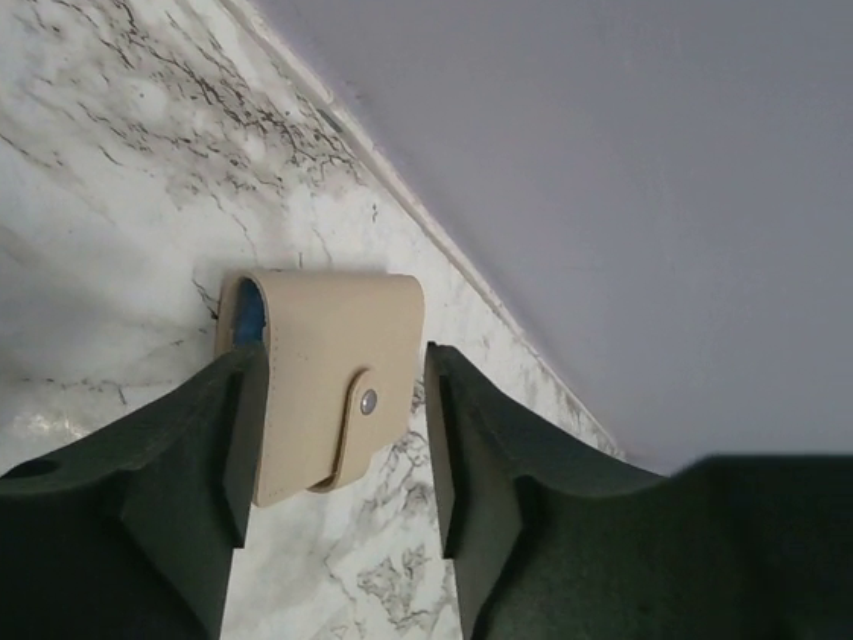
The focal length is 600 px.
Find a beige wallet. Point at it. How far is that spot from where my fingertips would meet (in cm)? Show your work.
Where the fingertips would meet: pixel (344, 358), depth ≈ 14.9 cm
Beige wallet: pixel (341, 332), depth ≈ 21.3 cm
Ahead = object depth - fingertip depth = 21.3 - 14.9 = 6.4 cm
Right of the fingertips ≈ -0.4 cm
Down from the fingertips ≈ -0.1 cm
Total distance = sqrt(ahead^2 + right^2 + down^2) = sqrt(6.4^2 + (-0.4)^2 + (-0.1)^2) = 6.4 cm
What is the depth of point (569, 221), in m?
0.290
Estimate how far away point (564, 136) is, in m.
0.229
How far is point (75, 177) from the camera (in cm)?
14.8
